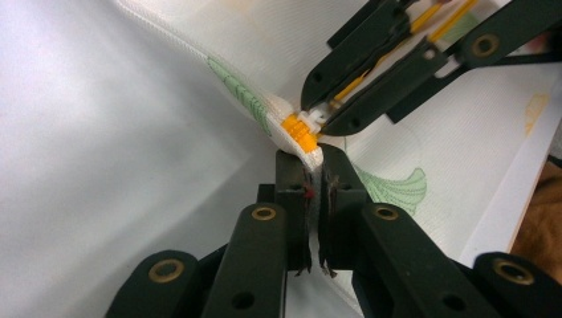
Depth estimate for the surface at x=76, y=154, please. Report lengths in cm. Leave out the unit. 11.2
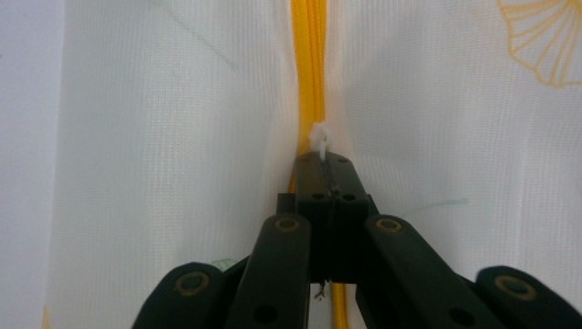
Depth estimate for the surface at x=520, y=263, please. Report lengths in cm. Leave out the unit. 14.2
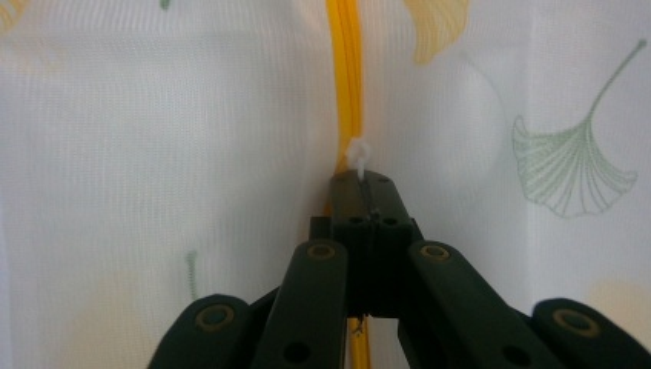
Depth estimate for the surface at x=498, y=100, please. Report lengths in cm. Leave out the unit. 13.3
